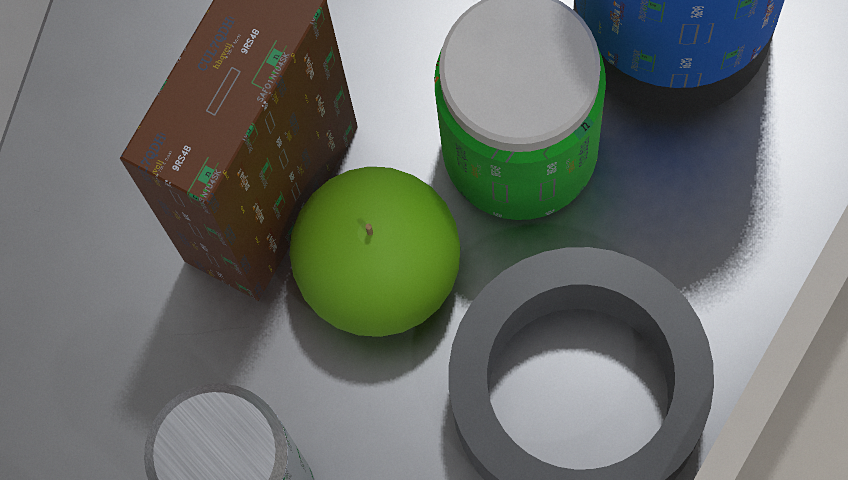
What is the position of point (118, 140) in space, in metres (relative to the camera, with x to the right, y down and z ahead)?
(-0.134, -0.044, 1.017)

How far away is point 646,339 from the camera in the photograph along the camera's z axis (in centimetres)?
98.5

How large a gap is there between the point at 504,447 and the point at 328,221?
0.380 feet

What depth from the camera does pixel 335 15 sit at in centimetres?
102.7

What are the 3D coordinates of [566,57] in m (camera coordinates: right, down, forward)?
(0.055, -0.071, 0.896)

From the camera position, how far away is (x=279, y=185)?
92.7cm

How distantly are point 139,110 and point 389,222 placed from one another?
0.486 feet

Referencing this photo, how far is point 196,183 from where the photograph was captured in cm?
83.7

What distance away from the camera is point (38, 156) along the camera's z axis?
1.017 m

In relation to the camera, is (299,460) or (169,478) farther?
(299,460)

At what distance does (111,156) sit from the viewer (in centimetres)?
101.6

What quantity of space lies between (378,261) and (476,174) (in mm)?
54

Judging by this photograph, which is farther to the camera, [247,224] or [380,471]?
[380,471]

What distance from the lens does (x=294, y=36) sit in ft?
2.784

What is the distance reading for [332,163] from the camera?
1001 mm

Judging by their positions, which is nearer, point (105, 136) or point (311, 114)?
point (311, 114)

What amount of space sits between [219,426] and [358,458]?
0.141 meters
